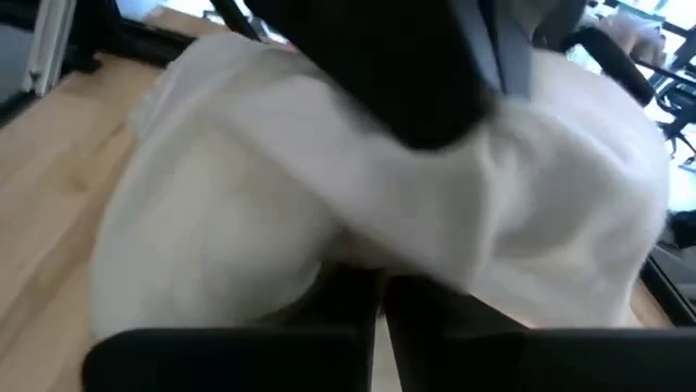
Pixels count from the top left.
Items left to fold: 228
Estimate the true distance between the point at (449, 308) and the white garment located at (348, 256). Use cm. Number only.

3

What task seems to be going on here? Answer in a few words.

Handling fabric, possibly folding it

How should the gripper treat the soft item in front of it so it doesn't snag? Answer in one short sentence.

Pinch a fold of the fabric gently and lift it slowly so it doesn't catch on anything.

depth from camera for the white garment located at (348, 256)
Use cm. Number only.

8

Between the point at (160, 47) and the point at (465, 301), which is nearer the lens?

point at (465, 301)

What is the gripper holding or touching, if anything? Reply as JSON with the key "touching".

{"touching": "white cloth"}

What's the camera depth reading for the point at (417, 269)? Use cm. Number only.

8

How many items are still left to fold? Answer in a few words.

228 items

